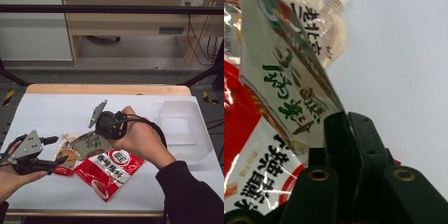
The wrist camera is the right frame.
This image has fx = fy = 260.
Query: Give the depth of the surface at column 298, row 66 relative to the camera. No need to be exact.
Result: 12 cm.
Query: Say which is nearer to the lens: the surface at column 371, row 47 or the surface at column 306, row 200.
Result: The surface at column 306, row 200.
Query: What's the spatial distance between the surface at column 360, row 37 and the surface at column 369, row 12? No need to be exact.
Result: 4 cm.
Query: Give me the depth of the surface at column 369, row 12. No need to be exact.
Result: 33 cm.
